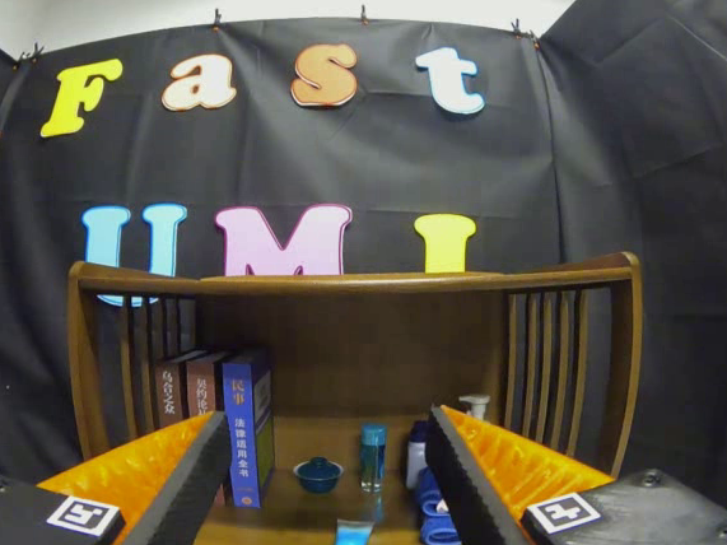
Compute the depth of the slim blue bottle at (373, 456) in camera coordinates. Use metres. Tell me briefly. Around 0.576 m.
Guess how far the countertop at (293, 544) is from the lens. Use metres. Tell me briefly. It's 0.417 m away.
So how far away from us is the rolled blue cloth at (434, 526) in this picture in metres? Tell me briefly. Looks like 0.401 m.
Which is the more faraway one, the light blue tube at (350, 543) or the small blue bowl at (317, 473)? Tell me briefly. That's the small blue bowl.
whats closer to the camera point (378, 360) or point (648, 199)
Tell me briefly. Point (378, 360), it seems.
